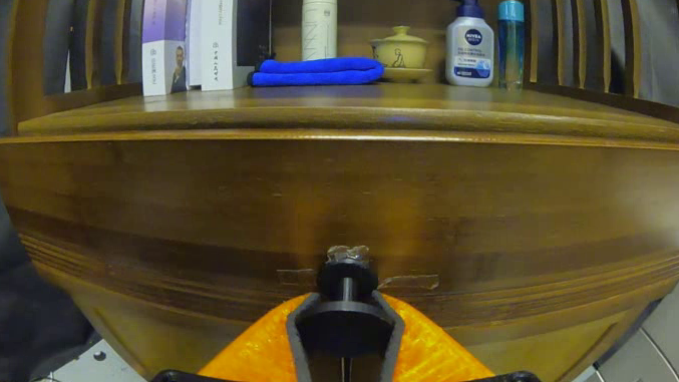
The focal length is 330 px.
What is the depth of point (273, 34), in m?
0.452
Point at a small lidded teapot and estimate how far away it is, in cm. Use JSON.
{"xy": [400, 52], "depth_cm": 37.9}
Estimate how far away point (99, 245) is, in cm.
16.8
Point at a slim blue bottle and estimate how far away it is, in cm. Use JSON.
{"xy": [511, 40], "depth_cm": 36.9}
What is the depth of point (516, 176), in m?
0.147
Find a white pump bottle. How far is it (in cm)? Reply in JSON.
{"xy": [319, 9], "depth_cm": 35.4}
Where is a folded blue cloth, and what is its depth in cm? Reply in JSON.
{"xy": [318, 71], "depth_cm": 33.0}
